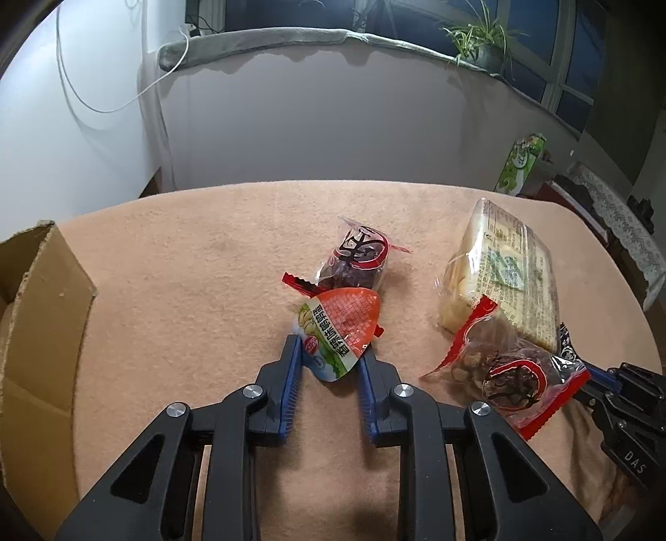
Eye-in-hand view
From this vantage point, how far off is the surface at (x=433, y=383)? 0.115 m
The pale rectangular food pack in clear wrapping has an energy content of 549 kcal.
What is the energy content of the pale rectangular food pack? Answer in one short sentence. Its energy content is 549 kcal.
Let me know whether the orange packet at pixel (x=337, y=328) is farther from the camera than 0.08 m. yes
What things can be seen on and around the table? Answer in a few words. Wrapped snacks, cardboard box, robot grippers, potted plant
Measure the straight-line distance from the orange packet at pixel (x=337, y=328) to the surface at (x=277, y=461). 0.066 m
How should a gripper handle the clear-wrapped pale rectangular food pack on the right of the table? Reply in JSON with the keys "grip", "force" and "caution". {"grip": "hold it by its opposite sides", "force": "gentle", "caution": "avoid crushing the contents or tearing the wrapper"}
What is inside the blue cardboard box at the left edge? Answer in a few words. The box is brown, not blue; contents not visible
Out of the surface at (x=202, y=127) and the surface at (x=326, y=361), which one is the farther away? the surface at (x=202, y=127)
